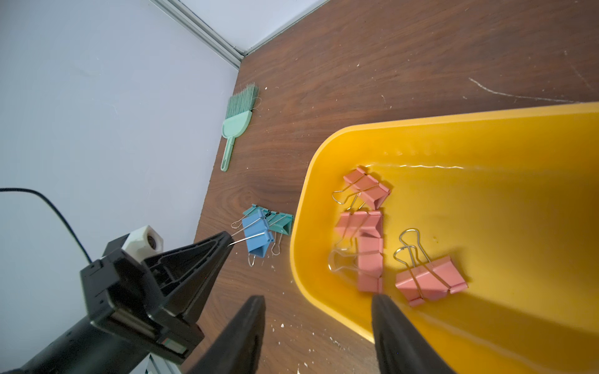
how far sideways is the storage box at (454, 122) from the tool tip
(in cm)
Roughly 10.9 cm right for the storage box at (454, 122).
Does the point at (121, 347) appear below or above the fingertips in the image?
In the image, the point at (121, 347) is below the fingertips.
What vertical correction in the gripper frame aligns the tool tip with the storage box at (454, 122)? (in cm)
The TCP, moving up or down in the end effector's frame to center on the storage box at (454, 122), needs to go 5.9 cm up.
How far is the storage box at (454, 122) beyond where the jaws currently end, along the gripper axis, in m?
I'd say 0.100 m.
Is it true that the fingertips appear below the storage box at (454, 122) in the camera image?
Yes.
